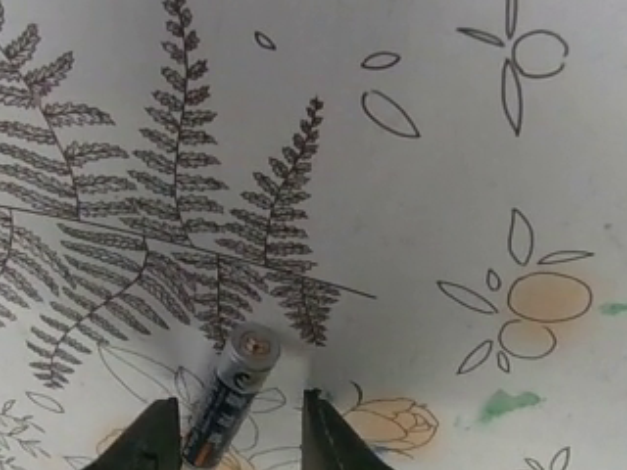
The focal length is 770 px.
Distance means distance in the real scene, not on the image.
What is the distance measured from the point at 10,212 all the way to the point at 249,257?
4.4 centimetres

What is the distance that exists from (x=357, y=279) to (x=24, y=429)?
9.7cm

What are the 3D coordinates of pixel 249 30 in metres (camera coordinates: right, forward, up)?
(-0.009, 0.107, 0.027)

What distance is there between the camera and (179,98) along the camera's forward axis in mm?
115

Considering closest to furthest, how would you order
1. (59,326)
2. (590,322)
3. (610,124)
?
(610,124) → (590,322) → (59,326)

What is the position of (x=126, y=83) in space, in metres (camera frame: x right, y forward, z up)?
(-0.028, 0.115, 0.022)

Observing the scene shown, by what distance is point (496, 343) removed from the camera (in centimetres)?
13.5

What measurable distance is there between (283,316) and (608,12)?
7.1cm

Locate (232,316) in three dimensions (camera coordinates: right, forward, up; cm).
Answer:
(-1.5, 14.1, -1.5)

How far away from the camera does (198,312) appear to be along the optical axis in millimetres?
142

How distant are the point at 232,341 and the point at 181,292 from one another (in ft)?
0.05

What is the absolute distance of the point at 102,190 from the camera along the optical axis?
12.8 cm

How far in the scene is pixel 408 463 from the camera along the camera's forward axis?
0.16 meters

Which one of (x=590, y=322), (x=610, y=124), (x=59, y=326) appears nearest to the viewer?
(x=610, y=124)

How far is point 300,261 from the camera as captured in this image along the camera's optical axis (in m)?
0.13

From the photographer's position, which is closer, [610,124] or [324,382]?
[610,124]

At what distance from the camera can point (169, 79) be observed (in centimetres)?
11.4

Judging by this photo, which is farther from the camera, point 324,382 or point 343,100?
point 324,382

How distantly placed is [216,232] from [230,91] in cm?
2.6

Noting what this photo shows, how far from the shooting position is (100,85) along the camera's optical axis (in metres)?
0.12

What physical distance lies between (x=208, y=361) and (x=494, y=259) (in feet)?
0.20

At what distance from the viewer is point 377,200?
121 millimetres

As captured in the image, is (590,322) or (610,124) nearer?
(610,124)
